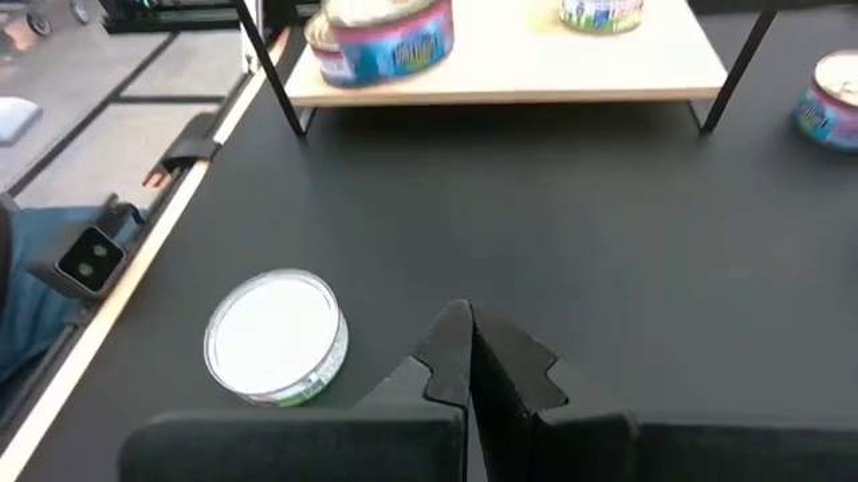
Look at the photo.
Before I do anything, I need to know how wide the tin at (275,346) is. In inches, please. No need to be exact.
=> 4
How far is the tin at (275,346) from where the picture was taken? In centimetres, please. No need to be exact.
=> 27
